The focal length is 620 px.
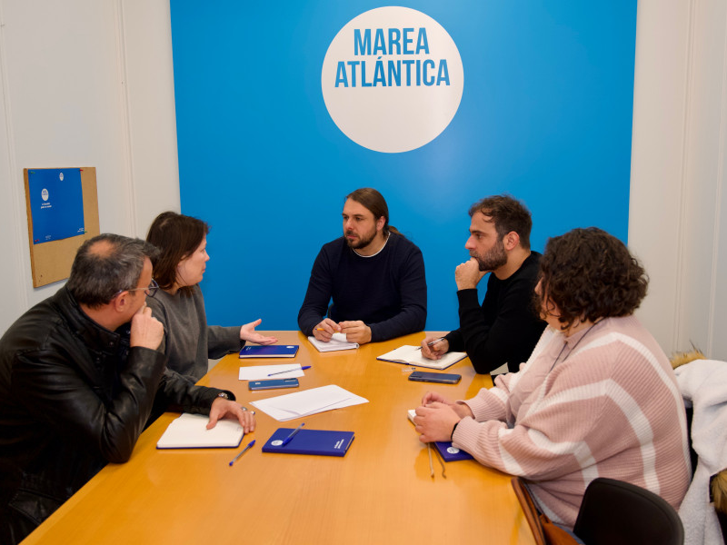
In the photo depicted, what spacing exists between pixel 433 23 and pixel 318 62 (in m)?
0.75

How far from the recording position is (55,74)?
10.7 ft

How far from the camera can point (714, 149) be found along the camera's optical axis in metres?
3.49

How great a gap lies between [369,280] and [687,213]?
2.02 meters

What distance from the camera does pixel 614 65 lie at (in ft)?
12.3

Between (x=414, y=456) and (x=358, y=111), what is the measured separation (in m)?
2.73

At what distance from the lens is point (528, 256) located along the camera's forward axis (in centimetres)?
266

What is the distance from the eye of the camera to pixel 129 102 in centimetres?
406

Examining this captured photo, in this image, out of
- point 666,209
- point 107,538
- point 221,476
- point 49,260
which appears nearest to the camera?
point 107,538

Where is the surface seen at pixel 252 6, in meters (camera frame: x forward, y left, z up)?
(3.88, 0.70, 1.67)

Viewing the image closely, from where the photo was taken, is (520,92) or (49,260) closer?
(49,260)

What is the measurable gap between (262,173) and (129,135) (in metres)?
0.92

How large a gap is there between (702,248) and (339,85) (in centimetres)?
237

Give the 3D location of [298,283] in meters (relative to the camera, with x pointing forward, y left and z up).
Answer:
(4.11, 0.43, -0.08)

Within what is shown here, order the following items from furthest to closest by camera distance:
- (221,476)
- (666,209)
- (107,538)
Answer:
(666,209)
(221,476)
(107,538)

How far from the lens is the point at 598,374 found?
1496mm

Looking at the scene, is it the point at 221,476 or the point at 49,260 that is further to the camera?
the point at 49,260

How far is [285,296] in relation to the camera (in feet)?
13.6

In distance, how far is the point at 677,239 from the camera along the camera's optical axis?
3.84 metres

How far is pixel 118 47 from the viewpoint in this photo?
397 cm

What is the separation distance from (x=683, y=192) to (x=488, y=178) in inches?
45.6

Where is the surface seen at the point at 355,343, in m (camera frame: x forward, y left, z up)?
(2.78, 0.04, -0.32)
